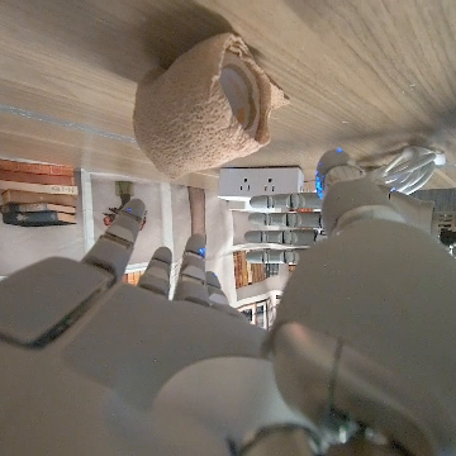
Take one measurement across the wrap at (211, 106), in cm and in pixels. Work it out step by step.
Actual span ≈ 8.8 cm
Opposite edges: (142, 149), (265, 73)
Span in the image = sqrt((265 - 142)^2 + (149 - 73)^2) = 145 px
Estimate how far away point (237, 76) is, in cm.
16.7
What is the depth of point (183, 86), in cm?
14.8
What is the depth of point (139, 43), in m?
0.17
